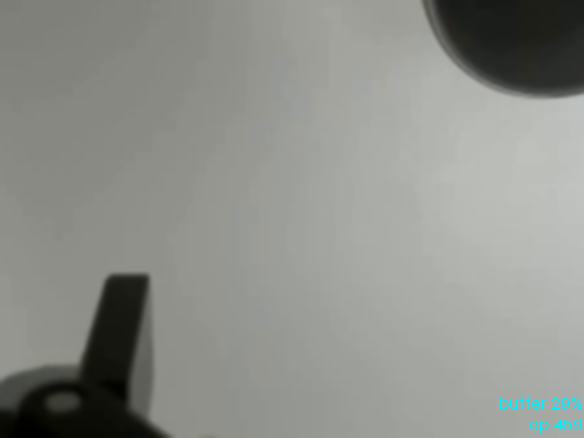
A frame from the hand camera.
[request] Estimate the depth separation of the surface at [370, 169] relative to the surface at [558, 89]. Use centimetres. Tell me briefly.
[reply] Estimated 15.7 centimeters.
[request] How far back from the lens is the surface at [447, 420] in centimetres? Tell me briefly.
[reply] Estimated at 56.0 centimeters.
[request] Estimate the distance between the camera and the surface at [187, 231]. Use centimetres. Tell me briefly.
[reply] Its depth is about 47.1 centimeters.
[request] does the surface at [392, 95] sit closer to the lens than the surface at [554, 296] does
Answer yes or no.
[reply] Yes
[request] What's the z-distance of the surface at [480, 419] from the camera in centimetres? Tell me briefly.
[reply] That's 56.2 centimeters.
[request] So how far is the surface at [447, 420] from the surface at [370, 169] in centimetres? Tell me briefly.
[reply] My estimate is 18.1 centimeters.
